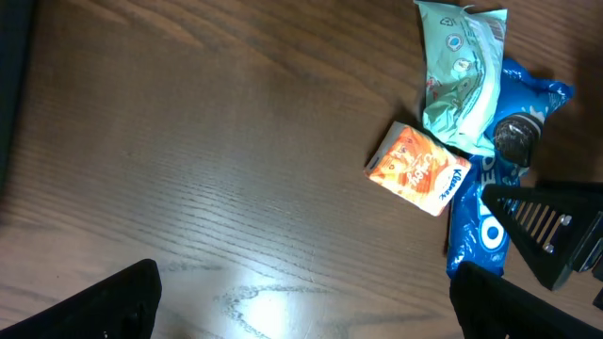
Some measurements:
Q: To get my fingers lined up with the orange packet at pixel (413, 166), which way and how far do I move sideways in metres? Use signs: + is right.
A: 0.088
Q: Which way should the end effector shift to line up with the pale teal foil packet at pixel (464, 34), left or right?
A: right
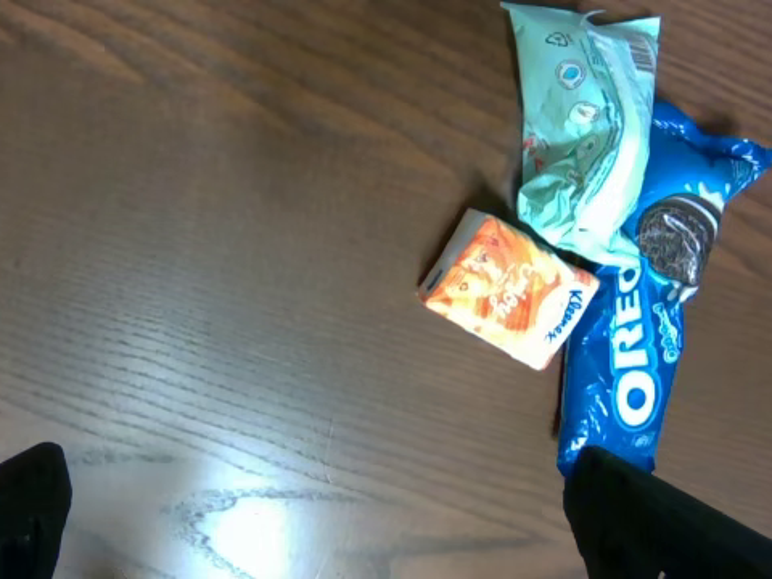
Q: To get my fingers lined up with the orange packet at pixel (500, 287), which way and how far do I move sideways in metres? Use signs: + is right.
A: 0.089
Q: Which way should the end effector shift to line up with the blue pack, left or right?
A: right
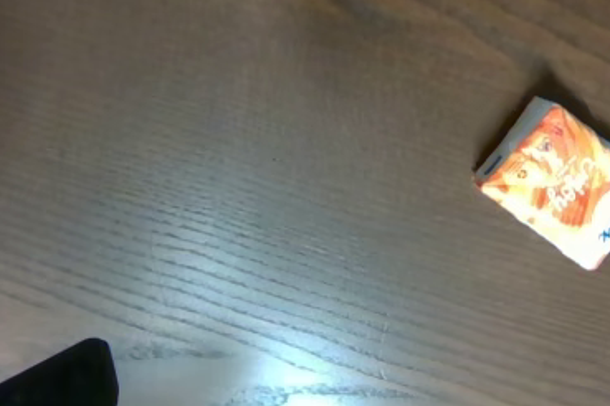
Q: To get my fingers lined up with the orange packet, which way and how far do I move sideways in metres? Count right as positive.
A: 0.087
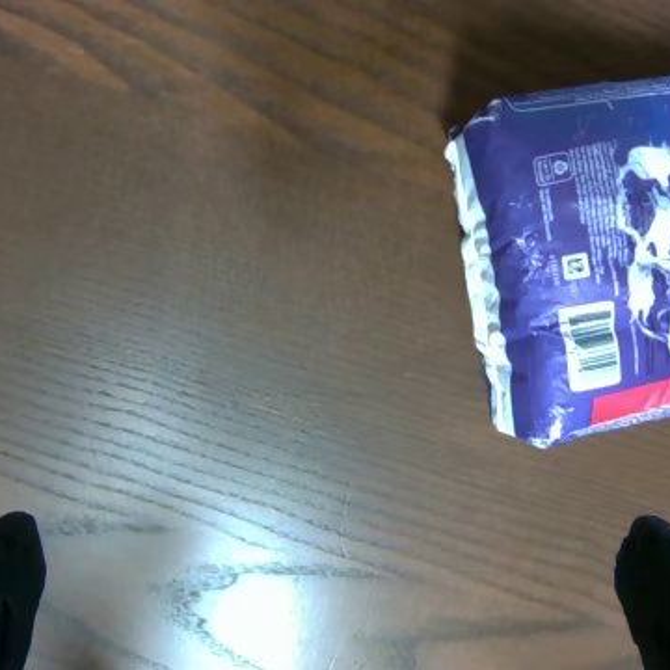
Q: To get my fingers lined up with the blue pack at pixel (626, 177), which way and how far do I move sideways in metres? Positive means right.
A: 0.105
